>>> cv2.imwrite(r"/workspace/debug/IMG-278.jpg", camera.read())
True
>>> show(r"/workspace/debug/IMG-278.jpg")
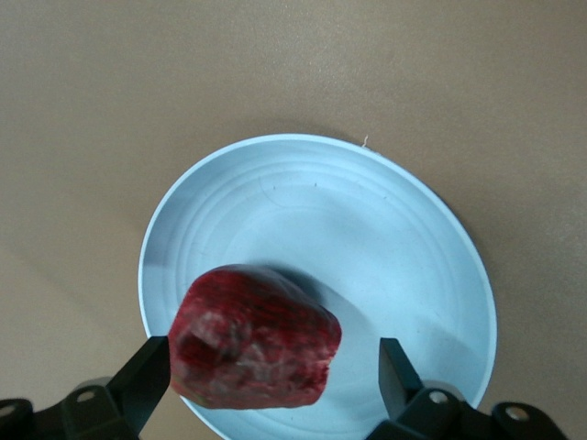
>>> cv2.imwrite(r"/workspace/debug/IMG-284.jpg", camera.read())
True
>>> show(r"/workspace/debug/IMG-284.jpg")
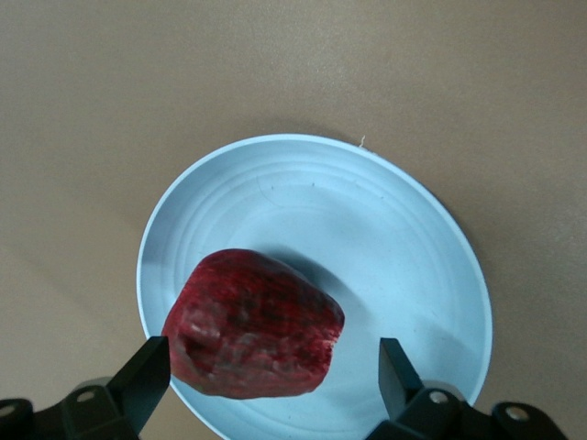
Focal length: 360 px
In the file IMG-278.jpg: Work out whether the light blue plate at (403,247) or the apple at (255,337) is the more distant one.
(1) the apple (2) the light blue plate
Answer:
(2) the light blue plate
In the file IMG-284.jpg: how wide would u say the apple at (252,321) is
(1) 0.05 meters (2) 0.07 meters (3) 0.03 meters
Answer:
(2) 0.07 meters
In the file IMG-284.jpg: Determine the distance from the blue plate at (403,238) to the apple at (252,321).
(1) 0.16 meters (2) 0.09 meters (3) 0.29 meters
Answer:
(2) 0.09 meters
